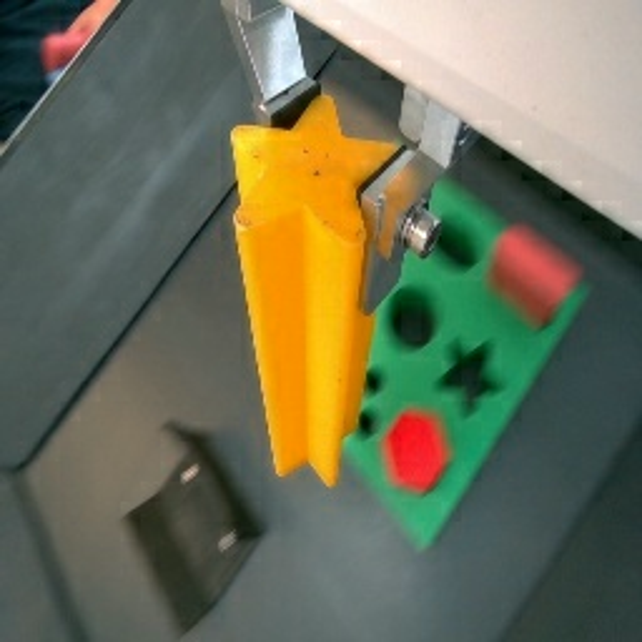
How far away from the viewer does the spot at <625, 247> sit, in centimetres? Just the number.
38.8
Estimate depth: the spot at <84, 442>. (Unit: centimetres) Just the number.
52.0
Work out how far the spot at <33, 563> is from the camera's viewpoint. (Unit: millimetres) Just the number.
481
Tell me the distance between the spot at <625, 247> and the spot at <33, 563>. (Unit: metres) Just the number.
0.723
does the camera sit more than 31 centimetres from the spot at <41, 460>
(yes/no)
yes
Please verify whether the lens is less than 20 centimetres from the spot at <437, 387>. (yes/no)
no
